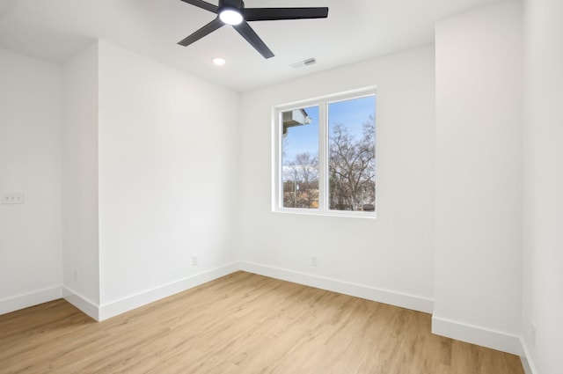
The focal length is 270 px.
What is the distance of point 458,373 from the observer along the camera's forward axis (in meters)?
1.85

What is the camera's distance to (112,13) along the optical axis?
87.1 inches

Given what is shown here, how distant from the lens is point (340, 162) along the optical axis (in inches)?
136

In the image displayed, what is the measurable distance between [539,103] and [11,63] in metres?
4.59

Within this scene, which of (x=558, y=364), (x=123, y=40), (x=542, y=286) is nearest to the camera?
(x=558, y=364)

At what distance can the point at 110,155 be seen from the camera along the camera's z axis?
8.84ft

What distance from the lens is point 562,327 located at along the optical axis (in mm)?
1240

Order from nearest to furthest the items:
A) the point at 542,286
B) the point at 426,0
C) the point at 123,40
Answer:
the point at 542,286 < the point at 426,0 < the point at 123,40

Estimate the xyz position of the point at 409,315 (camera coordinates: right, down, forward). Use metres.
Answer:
(1.28, 1.28, 2.67)

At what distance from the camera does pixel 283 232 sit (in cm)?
377

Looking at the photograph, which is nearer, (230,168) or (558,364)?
(558,364)

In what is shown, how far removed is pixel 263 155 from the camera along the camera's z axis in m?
3.96

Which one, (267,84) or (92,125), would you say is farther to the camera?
(267,84)

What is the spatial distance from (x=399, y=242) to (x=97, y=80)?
3.48m

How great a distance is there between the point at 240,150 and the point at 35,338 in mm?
3032

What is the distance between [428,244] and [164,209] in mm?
2929

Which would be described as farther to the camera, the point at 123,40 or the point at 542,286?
the point at 123,40

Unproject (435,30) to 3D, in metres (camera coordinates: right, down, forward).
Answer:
(1.39, -1.42, 2.43)

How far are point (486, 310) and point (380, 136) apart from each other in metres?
1.86

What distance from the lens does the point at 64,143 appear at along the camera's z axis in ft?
10.2

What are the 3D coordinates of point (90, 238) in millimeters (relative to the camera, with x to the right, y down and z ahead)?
(-1941, 526, 2715)

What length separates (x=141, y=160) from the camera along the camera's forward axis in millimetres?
2945

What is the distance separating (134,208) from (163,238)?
505mm
